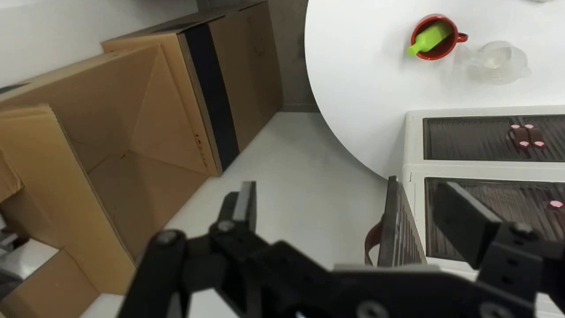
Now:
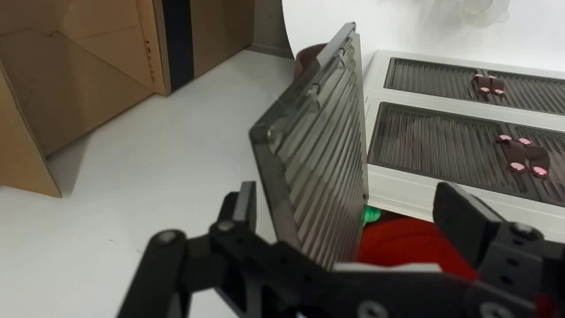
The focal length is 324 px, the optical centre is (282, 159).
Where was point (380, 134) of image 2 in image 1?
[432, 218]
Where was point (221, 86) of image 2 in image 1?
[264, 156]
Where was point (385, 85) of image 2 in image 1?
[424, 156]
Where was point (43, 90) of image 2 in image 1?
[125, 204]
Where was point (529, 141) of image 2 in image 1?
out of view
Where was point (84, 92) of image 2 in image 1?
[154, 195]
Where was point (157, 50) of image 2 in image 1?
[206, 140]
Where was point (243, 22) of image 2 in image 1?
[273, 89]
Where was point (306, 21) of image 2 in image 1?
[336, 97]
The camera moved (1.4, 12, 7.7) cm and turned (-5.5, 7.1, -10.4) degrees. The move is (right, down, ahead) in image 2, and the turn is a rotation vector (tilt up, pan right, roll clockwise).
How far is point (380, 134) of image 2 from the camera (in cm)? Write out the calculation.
Match in image 1: (432, 218)
Lens distortion: small
Corrected for the turn = (432, 218) rotated by (5.5, -7.1, 10.4) degrees = (375, 205)
Shift in y = 205 - 134 = 71 px
Pixels from centre = 205 - 159 = 46 px
Depth = (focal length · move down - pixels from centre · move ahead) / shift = (324 · 12 - 46 · 7.7) / 71 = (3888 - 354.2) / 71 = 3533.8 / 71 = 49.8 cm
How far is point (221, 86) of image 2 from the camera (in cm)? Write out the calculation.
Match in image 1: (264, 156)
Lens distortion: small
Corrected for the turn = (264, 156) rotated by (5.5, -7.1, 10.4) degrees = (227, 118)
Shift in y = 118 - 86 = 32 px
Pixels from centre = 118 - 159 = -41 px
Depth = (focal length · move down - pixels from centre · move ahead) / shift = (324 · 12 - (-41) · 7.7) / 32 = (3888 - (-315.7)) / 32 = 4203.7 / 32 = 131.4 cm
